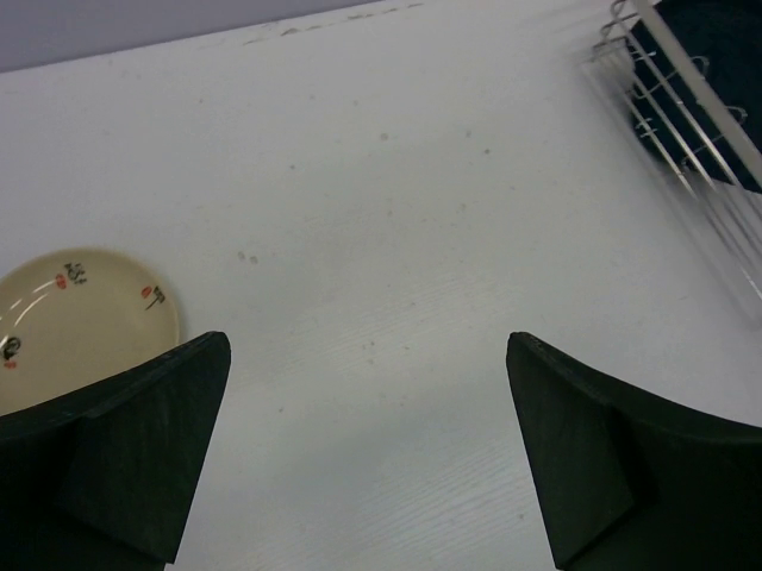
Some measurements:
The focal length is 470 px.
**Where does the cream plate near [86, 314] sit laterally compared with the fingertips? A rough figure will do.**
left: 232 mm

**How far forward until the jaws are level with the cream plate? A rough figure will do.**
137 mm

